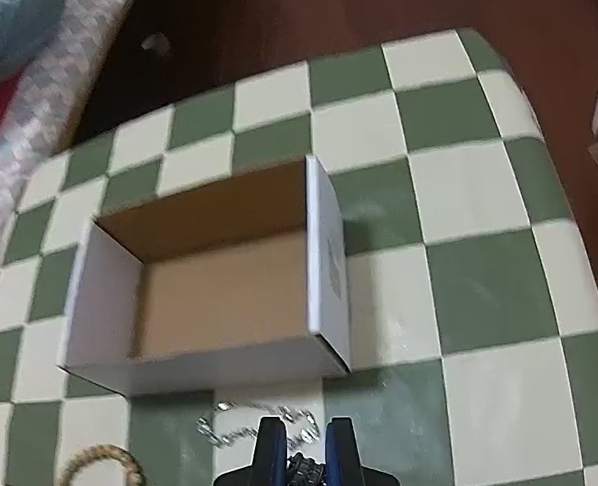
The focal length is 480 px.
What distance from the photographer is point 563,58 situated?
3.163 feet

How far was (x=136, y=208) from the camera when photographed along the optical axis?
0.341 metres

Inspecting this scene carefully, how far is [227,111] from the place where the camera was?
0.473 m

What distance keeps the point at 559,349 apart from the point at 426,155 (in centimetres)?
17.8

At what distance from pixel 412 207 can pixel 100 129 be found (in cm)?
131.2

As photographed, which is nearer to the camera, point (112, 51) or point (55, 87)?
point (55, 87)

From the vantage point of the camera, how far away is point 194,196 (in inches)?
13.14

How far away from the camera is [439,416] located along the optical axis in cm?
26.2

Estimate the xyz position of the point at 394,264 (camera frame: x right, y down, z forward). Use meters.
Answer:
(0.064, 0.014, 0.324)

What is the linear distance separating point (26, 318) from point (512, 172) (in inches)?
18.10

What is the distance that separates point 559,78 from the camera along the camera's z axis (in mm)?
937

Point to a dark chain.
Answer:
(305,473)

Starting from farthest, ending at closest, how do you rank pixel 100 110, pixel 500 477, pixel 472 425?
pixel 100 110, pixel 472 425, pixel 500 477

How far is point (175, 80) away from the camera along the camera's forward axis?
1389 mm

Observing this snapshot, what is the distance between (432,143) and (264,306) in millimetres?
181

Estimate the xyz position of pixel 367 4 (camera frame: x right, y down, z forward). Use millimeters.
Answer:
(195, -703, 1286)

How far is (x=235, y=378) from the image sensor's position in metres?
0.302
